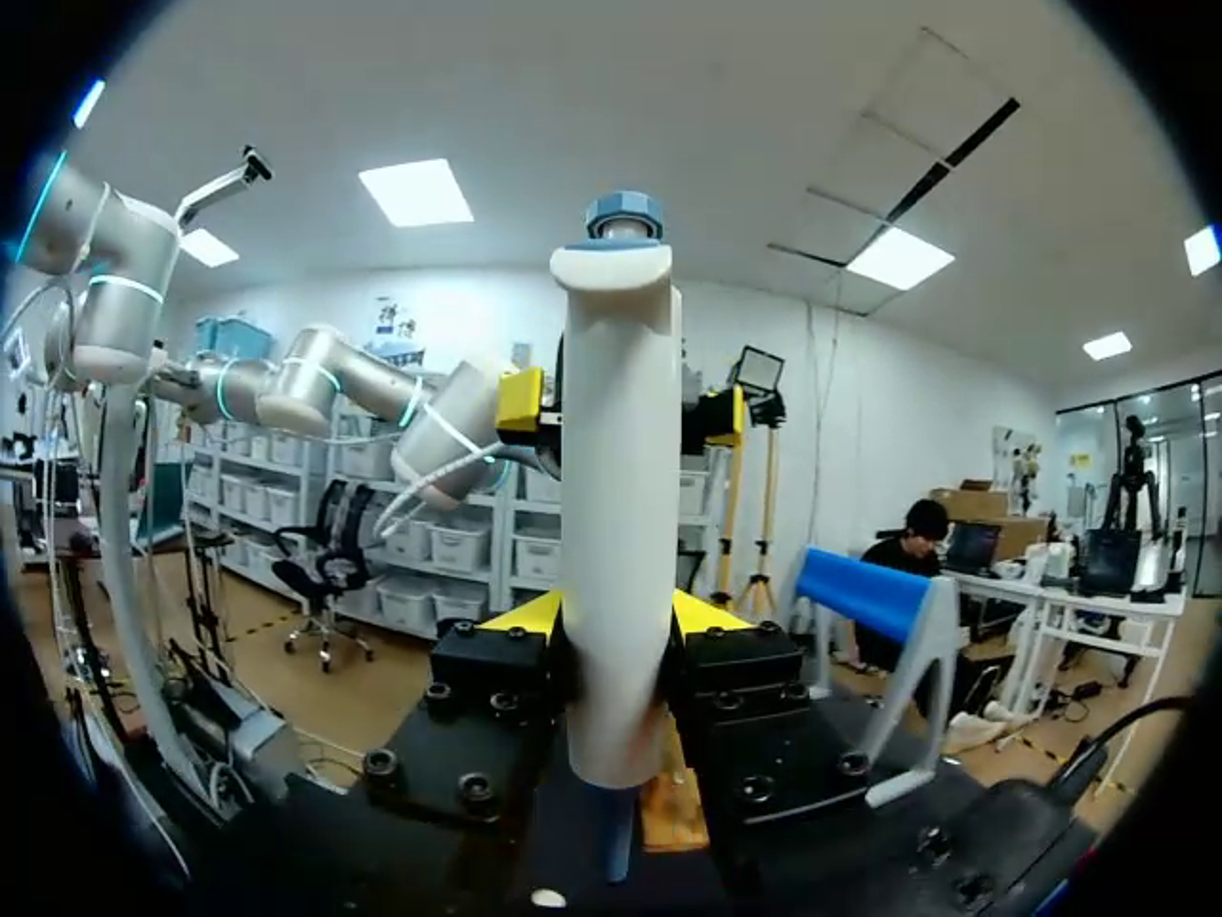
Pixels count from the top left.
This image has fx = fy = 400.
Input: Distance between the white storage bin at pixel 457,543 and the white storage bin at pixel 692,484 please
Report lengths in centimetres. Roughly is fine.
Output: 128
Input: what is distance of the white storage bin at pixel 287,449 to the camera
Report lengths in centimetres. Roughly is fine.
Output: 201
